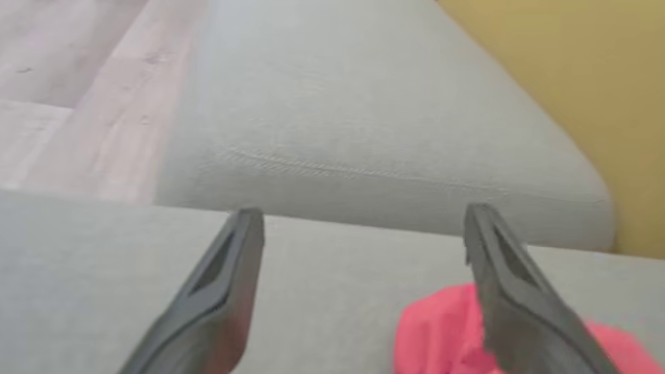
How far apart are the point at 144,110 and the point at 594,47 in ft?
3.08

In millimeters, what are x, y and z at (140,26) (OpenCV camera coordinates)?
(-596, -500, 1602)

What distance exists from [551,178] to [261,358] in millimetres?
472

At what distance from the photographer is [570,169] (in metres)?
0.65

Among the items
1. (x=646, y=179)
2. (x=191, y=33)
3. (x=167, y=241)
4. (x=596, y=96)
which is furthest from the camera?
(x=191, y=33)

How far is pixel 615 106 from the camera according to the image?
0.72 meters

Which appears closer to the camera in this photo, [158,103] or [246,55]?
[246,55]

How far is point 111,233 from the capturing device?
34.4 centimetres

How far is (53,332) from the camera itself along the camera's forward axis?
0.27m

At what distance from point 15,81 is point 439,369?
4.087 ft

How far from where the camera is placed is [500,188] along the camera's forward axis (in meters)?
0.58

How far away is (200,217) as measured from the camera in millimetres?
383

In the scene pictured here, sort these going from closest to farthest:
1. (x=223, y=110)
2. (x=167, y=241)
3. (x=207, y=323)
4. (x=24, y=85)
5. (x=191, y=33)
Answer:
(x=207, y=323)
(x=167, y=241)
(x=223, y=110)
(x=24, y=85)
(x=191, y=33)

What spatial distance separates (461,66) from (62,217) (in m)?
0.66

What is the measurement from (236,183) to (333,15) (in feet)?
1.55

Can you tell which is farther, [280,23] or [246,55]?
[280,23]

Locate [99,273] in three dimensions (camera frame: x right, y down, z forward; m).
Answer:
(-0.137, 0.051, 0.308)

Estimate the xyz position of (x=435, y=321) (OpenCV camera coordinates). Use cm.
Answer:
(5.4, 7.0, 26.6)

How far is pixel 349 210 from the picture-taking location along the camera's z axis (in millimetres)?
541

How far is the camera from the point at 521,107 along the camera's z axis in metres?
0.77

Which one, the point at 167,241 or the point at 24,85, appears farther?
the point at 24,85

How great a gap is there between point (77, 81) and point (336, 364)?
1174mm

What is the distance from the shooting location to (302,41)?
29.22 inches
